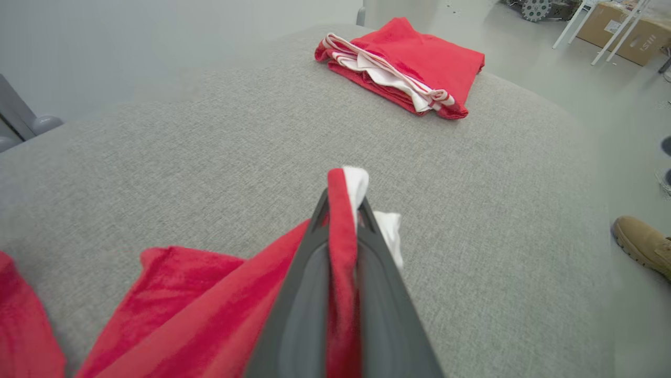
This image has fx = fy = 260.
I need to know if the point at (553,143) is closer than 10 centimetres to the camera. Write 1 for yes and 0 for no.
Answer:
0
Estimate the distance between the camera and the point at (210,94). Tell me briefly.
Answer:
26.0 centimetres from the camera.
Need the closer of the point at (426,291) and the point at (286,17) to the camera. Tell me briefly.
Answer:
Going with the point at (426,291).
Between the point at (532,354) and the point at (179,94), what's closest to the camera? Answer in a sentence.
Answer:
That's the point at (532,354).
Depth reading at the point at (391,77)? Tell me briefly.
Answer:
28.2 centimetres, roughly.
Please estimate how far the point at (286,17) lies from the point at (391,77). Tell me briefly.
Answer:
Around 57.2 centimetres, point to point.
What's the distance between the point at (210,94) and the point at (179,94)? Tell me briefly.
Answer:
Looks like 3.2 centimetres.
